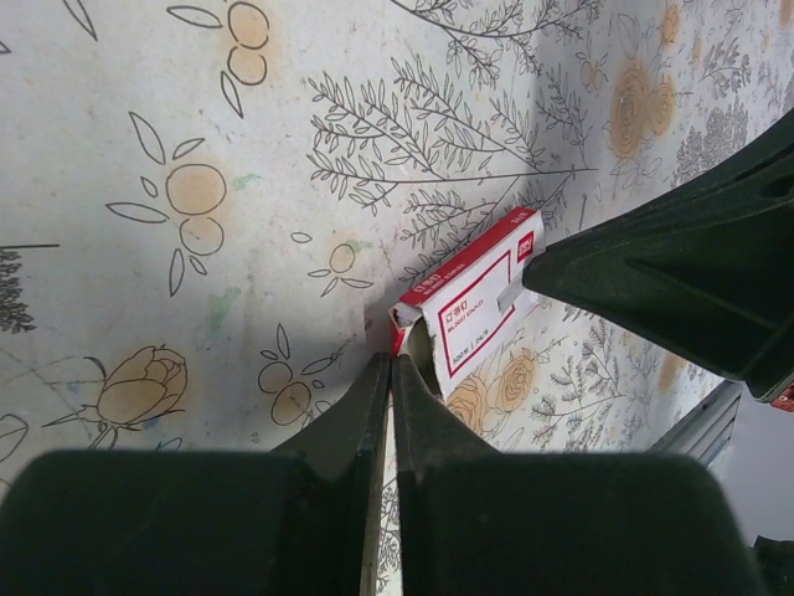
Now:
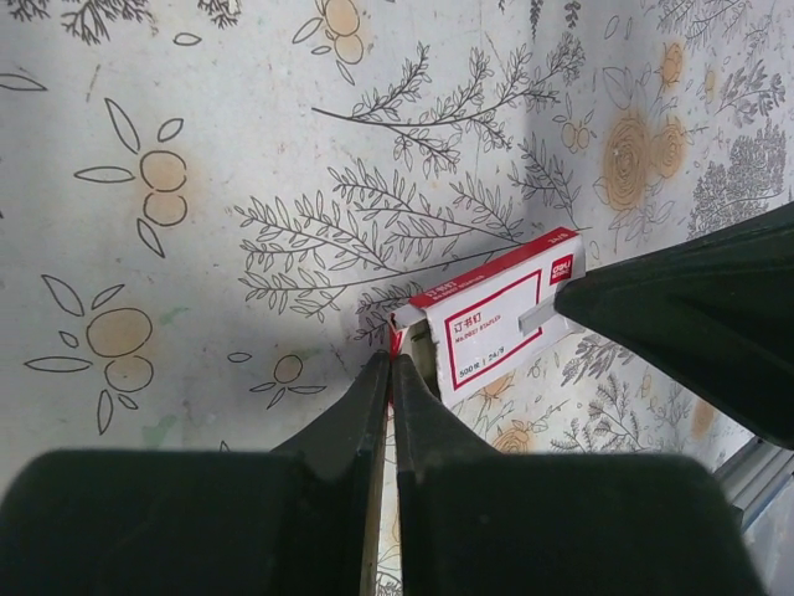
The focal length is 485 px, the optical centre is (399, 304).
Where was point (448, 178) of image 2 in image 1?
[488, 92]
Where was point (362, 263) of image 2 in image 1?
[413, 163]
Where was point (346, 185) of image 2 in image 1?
[405, 80]
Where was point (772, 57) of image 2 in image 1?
[744, 37]
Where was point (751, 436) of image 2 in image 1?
[701, 398]
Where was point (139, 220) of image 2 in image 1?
[223, 72]
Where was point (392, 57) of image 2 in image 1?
out of view
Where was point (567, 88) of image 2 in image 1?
[589, 27]
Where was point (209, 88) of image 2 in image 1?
out of view
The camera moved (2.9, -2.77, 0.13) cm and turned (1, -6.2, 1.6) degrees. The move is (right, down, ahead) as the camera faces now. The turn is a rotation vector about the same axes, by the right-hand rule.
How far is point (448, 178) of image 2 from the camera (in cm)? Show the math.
Match in image 1: (488, 92)
Lens distortion: small
Without the rotation = (488, 92) rotated by (-1, 6.2, -1.6) degrees = (537, 94)
Shift in x = 537 − 448 = 89 px
Pixels from centre = 537 − 399 = 138 px
Depth = (focal length × move right − pixels from centre × move ahead) / shift = (485 × 2.9 − 138 × 0.13) / 89 = (1406.5 − 17.94) / 89 = 1388.56 / 89 = 15.6 cm
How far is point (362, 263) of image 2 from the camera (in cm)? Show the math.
Match in image 1: (413, 163)
Lens distortion: small
Without the rotation = (413, 163) rotated by (-1, 6.2, -1.6) degrees = (462, 170)
Shift in x = 462 − 362 = 100 px
Pixels from centre = 462 − 399 = 63 px
Depth = (focal length × move right − pixels from centre × move ahead) / shift = (485 × 2.9 − 63 × 0.13) / 100 = (1406.5 − 8.19) / 100 = 1398.31 / 100 = 14.0 cm
